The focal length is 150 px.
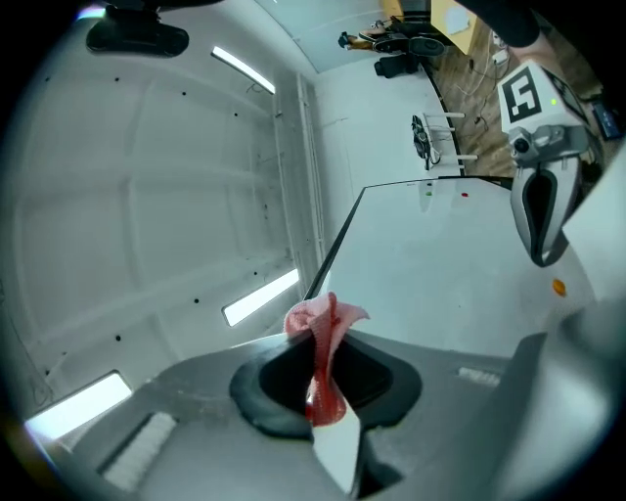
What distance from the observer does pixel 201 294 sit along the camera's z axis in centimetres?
163.8

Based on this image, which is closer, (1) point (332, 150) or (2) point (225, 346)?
(2) point (225, 346)

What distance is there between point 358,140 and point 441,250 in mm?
3096

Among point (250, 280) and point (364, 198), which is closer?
point (364, 198)

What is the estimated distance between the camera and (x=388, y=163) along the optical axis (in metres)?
2.237

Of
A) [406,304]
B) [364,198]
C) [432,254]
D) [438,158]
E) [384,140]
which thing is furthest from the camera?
[384,140]

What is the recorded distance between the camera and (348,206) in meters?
2.744

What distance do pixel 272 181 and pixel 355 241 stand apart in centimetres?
309.9

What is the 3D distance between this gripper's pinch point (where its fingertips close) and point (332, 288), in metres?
0.160

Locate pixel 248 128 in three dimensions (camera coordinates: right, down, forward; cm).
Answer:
(-129.2, -247.9, 223.3)

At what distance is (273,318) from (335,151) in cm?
354.4

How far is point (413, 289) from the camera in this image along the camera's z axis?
0.696 feet

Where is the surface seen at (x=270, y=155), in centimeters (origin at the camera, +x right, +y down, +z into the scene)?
(-97.5, -219.4, 280.4)

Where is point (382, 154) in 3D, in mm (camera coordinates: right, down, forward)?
(1225, -1833, 2237)

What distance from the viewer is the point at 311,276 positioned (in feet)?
10.013

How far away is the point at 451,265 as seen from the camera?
21.9 centimetres

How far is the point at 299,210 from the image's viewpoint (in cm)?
295.9

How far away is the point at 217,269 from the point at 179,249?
58.4 cm

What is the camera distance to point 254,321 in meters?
2.321

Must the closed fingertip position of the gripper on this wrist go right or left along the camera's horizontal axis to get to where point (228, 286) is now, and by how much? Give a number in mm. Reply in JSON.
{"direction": "left", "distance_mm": 1298}

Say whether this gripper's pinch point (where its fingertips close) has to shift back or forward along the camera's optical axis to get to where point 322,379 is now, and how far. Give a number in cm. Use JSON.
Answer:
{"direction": "back", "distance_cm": 2.4}

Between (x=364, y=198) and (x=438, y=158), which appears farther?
(x=438, y=158)

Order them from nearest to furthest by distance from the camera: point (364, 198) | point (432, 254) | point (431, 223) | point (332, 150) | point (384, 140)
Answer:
point (432, 254), point (431, 223), point (364, 198), point (384, 140), point (332, 150)

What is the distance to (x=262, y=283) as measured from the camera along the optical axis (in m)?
2.586

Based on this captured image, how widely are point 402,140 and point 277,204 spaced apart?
8.925 ft

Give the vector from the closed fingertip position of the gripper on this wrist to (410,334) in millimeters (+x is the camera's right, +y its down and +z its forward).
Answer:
(113, 47, 47)

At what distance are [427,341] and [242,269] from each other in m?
2.470
